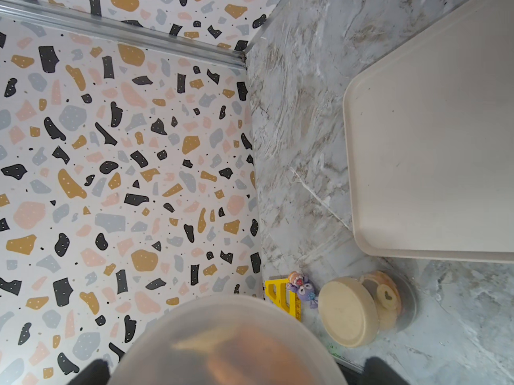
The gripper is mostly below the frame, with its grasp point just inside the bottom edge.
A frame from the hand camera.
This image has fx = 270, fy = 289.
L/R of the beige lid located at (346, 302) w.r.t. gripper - Right
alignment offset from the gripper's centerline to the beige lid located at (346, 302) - Right 5 in, down 6 in
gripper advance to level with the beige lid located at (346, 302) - 8 in
